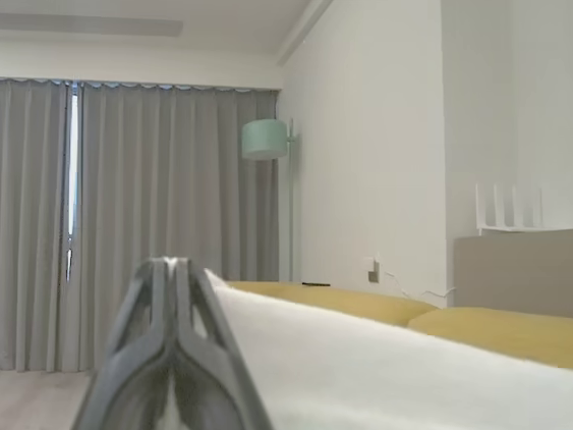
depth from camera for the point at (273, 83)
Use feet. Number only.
12.2
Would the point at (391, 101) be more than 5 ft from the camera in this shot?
Yep.
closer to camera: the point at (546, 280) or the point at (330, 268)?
point at (546, 280)
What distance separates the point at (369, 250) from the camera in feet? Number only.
7.7
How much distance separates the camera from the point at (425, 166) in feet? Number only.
6.5
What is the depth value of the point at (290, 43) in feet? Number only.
11.2
